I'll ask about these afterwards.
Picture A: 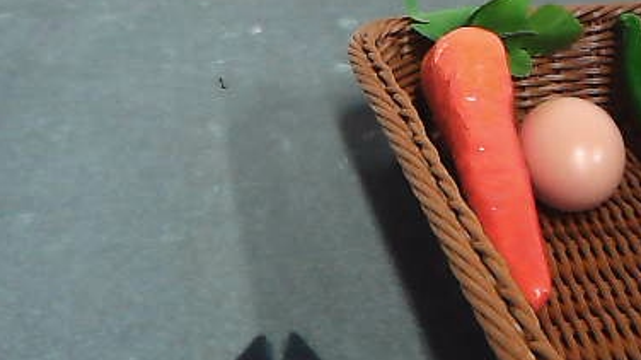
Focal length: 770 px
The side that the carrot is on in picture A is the right.
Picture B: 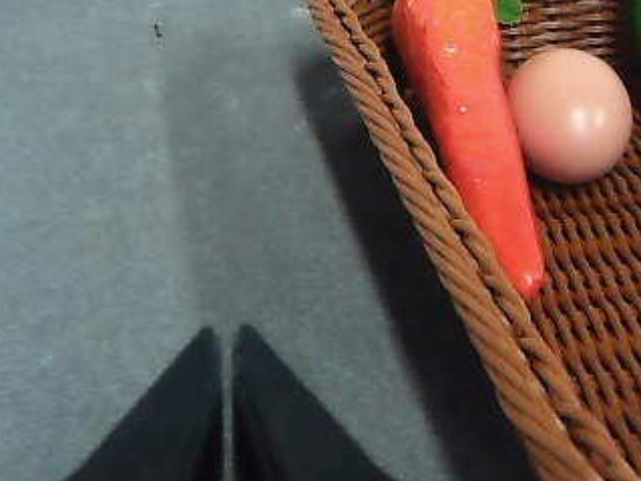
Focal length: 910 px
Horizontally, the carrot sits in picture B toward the right.
